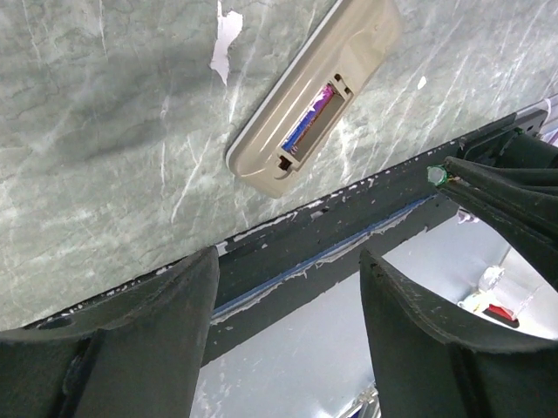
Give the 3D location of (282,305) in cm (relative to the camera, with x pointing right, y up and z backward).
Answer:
(0.3, -8.4, -32.9)

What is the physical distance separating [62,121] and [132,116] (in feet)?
0.090

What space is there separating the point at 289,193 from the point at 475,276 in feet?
2.088

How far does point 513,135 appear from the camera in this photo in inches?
16.41

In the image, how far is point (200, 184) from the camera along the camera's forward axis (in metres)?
0.216

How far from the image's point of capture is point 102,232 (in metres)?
0.196

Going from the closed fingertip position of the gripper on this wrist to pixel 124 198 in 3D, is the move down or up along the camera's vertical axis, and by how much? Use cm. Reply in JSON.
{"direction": "up", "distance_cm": 2.3}

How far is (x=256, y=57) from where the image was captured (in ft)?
0.637

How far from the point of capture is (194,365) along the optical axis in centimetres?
12.0

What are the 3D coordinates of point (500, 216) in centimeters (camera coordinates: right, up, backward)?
(10.4, -0.3, -16.9)

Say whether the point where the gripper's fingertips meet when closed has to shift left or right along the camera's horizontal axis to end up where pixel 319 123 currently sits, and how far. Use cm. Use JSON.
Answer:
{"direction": "right", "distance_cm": 2.0}

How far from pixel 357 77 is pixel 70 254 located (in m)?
0.179

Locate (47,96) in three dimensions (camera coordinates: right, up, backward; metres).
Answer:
(-0.089, 0.044, -0.150)

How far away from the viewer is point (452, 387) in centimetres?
5.6

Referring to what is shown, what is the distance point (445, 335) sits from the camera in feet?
0.213

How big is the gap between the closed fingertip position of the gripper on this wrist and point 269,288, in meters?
0.162

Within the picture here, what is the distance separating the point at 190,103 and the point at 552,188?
180 millimetres

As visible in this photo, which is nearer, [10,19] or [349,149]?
[10,19]

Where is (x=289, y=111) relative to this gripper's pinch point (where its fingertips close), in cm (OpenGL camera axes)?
(0.2, 7.0, -5.0)

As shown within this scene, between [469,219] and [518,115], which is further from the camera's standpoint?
[469,219]

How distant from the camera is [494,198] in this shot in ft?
0.562

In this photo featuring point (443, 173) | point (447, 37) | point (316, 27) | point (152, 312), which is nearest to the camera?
point (152, 312)

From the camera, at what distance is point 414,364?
0.075 metres

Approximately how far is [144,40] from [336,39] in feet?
0.310

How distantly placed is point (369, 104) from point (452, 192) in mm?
106

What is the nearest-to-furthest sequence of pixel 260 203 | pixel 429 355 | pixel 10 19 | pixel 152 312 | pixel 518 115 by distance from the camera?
pixel 429 355 → pixel 152 312 → pixel 10 19 → pixel 260 203 → pixel 518 115

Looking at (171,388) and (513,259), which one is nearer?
(171,388)
